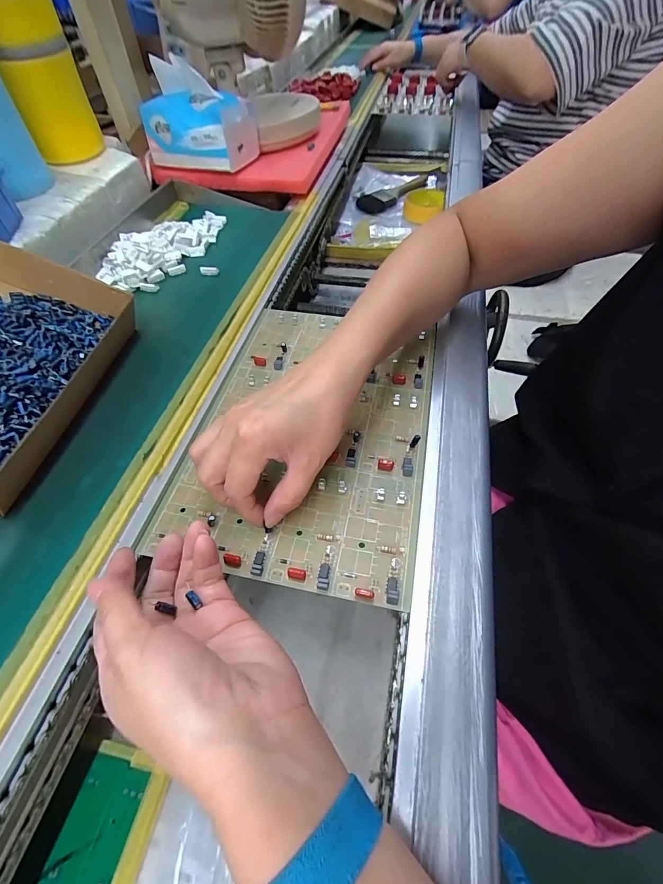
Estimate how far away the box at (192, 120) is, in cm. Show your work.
Edge pixels: (140, 117), (253, 118)
Actual span: about 16.2 cm
Span in pixels = sqrt((253 - 140)^2 + (118 - 117)^2) = 113 px
Focal length: about 390 px
Depth = focal length * actual span / span in pixels = 390 * 16.2 / 113 = 55.9 cm
